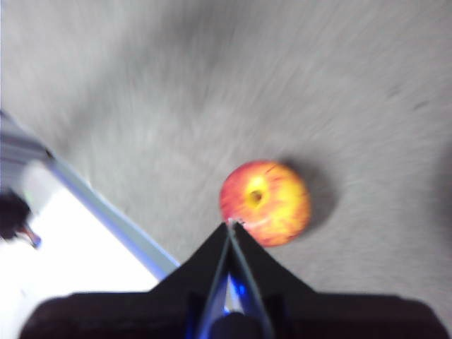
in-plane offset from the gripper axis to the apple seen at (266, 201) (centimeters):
right by 2.8, down by 4.5
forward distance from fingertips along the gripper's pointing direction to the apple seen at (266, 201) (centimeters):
11.3
